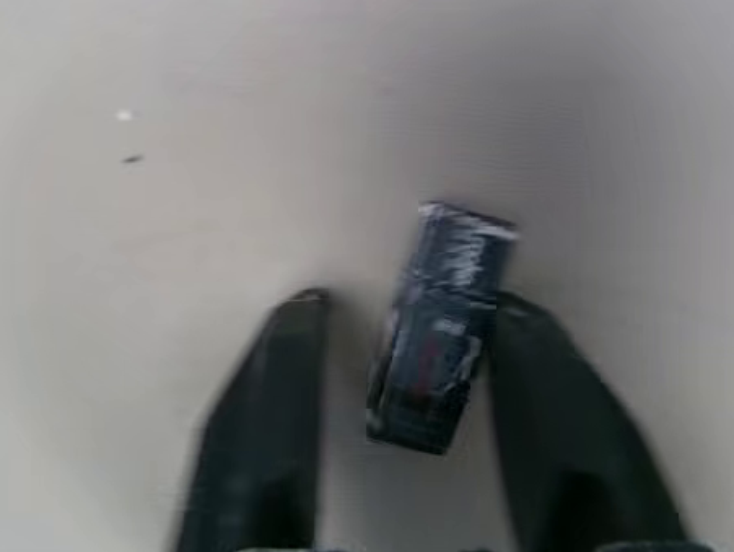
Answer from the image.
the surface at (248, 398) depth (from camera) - 9 cm
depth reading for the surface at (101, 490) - 12 cm
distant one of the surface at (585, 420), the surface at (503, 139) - the surface at (503, 139)
